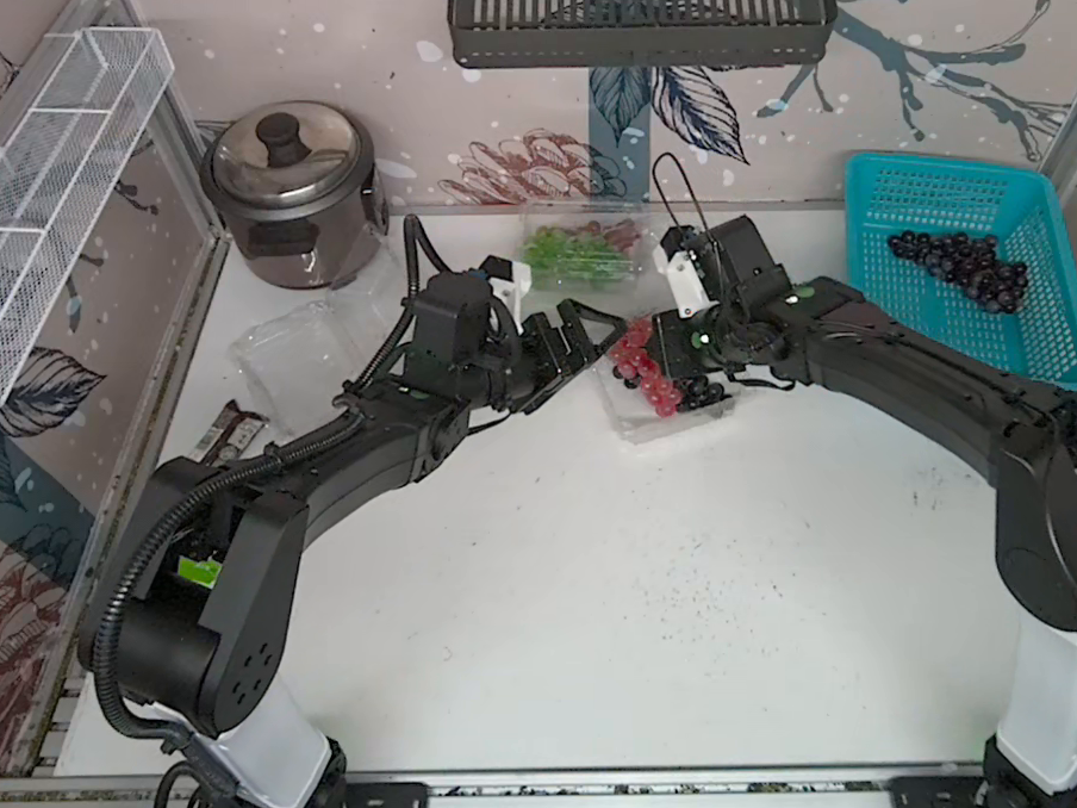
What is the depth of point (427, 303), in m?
0.711
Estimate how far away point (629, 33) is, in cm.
106.2
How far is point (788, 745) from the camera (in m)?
0.798
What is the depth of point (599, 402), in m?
1.001
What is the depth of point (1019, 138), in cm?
120.3
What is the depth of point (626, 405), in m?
1.003
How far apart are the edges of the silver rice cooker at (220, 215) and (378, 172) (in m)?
0.189
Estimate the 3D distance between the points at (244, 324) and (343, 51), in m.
0.370
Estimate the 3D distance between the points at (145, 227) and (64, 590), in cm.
45.3
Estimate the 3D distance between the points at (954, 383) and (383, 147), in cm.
85.8
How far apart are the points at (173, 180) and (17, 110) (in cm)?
35.9
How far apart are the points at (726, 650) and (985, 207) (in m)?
0.686
